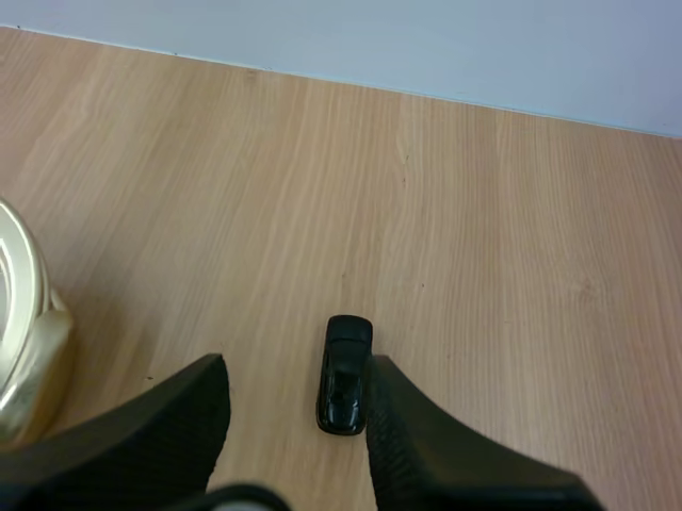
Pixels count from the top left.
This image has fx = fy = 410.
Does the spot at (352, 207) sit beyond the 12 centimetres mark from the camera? Yes.
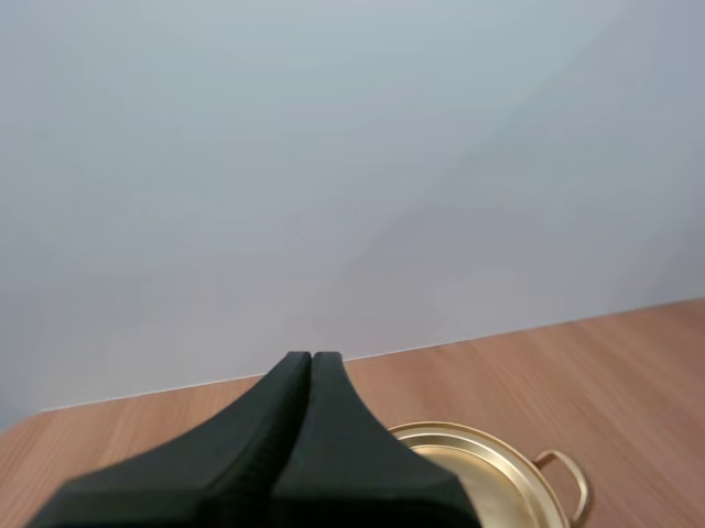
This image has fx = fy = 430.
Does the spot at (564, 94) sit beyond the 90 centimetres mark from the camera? No.
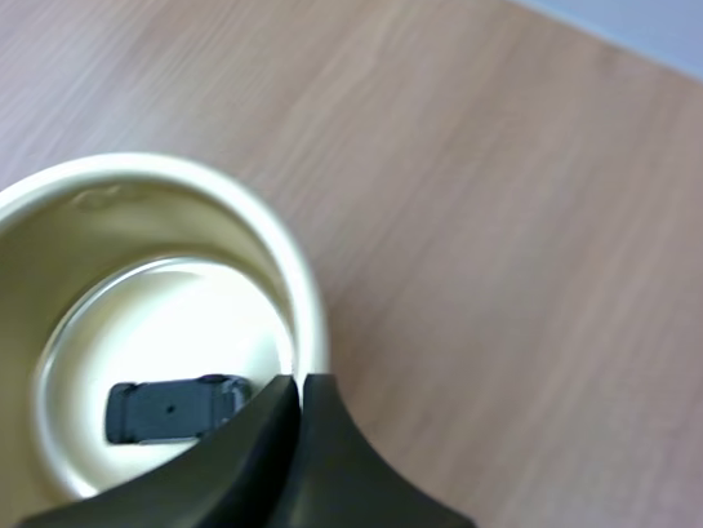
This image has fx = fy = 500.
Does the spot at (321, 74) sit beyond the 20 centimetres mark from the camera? Yes.
